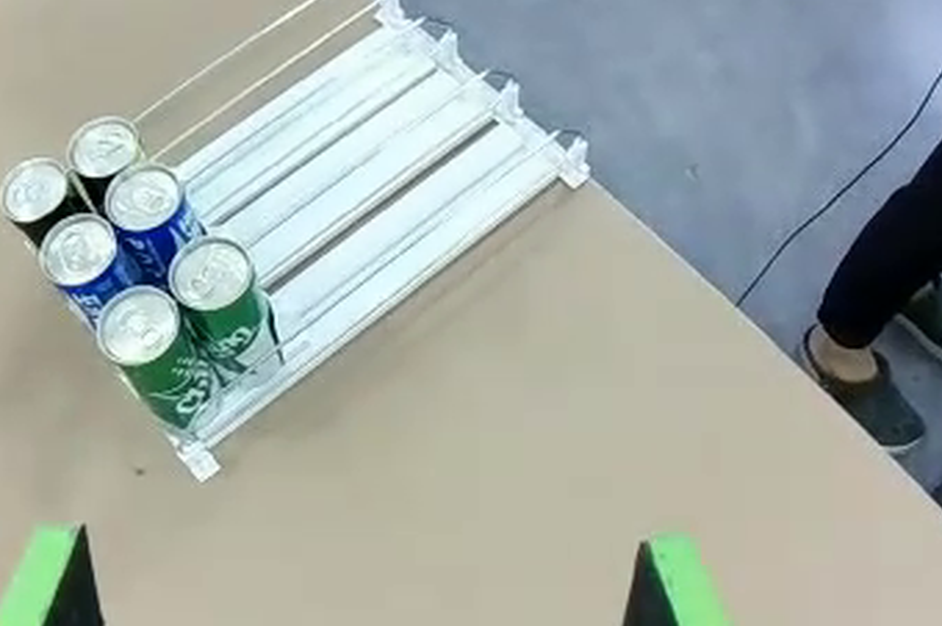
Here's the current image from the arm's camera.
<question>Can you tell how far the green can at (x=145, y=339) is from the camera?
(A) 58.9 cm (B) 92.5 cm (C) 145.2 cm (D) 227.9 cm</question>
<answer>A</answer>
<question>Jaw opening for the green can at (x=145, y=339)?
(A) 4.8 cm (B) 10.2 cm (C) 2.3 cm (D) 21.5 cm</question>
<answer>A</answer>
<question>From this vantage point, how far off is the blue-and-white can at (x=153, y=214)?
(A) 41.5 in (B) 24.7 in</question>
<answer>B</answer>
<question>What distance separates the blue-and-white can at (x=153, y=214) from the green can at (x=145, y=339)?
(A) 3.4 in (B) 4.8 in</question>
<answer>A</answer>
